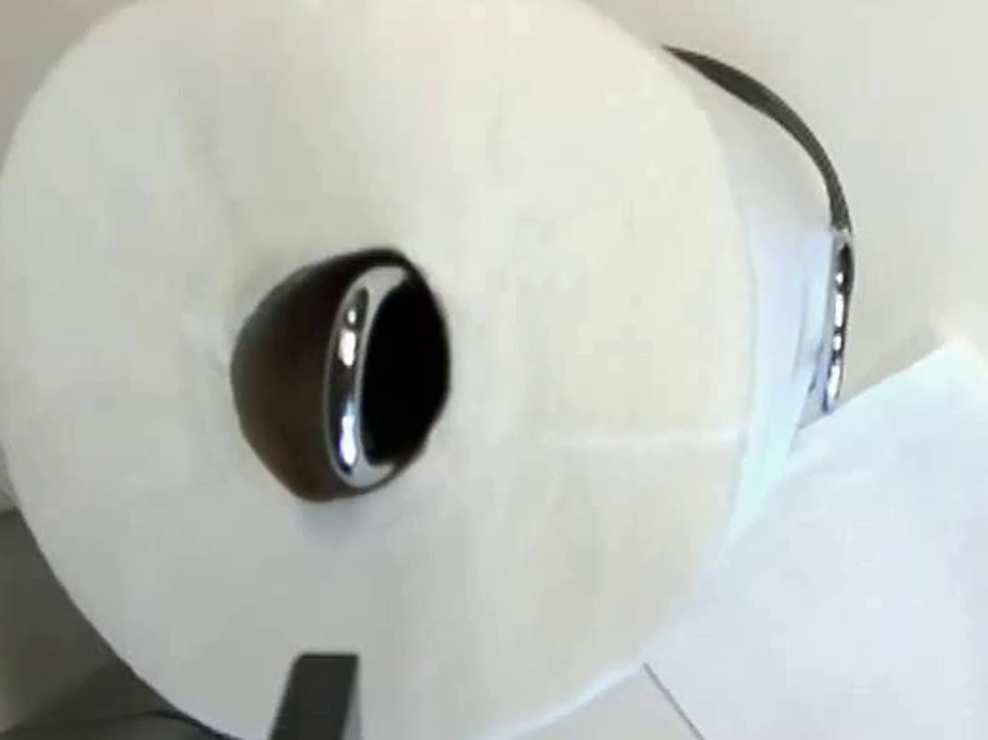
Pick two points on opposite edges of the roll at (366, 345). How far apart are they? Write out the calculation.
True size ≈ 14.5 cm
Opposite edges: (13, 135), (718, 554)
Apparent size = √((718 − 13)² + (554 − 135)²) = 820 px
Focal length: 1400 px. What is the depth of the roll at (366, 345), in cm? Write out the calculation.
Distance = focal length × true size / apparent size = 1400 × 14.5 / 820 = 24.8 cm
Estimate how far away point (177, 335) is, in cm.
25.0
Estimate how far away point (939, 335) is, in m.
0.525
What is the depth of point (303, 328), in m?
0.242
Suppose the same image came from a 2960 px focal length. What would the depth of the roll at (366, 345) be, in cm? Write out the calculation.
Distance = focal length × true size / apparent size = 2960 × 14.5 / 820 = 52.3 cm
